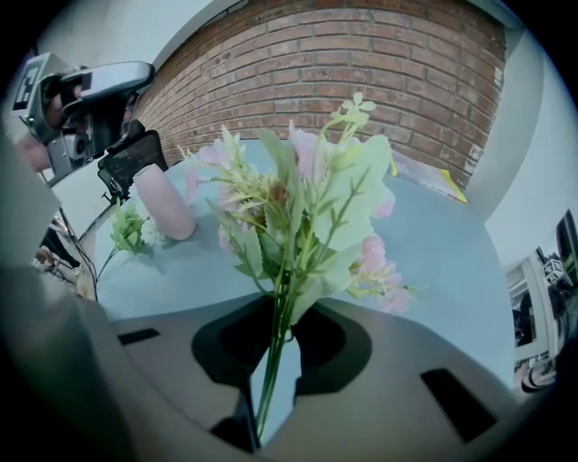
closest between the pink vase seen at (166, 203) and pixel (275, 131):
The pink vase seen at (166, 203).
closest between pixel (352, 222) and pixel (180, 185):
Pixel (352, 222).
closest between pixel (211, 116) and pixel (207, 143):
Pixel (211, 116).
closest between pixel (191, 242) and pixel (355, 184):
Pixel (355, 184).
